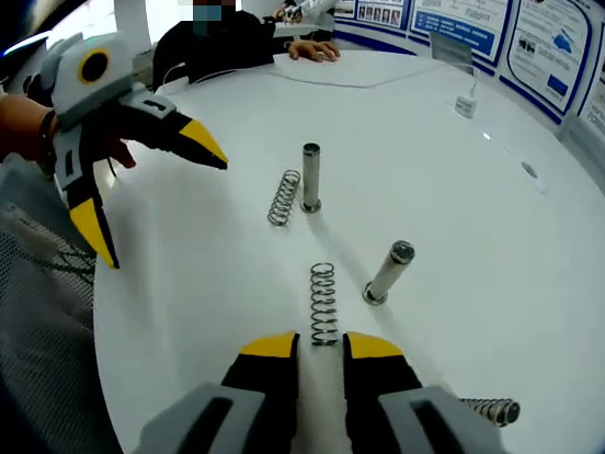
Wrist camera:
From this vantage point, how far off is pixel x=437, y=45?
Somewhere near 886 mm.
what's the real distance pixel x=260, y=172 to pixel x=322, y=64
Best guess: 451 mm.
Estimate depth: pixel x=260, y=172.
218 mm.
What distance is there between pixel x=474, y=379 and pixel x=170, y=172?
Somewhere around 338 mm.
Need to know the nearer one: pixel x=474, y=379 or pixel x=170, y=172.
That's pixel x=474, y=379.
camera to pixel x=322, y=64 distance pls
Roughly 479 mm.
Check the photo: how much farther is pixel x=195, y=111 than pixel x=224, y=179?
112 mm.
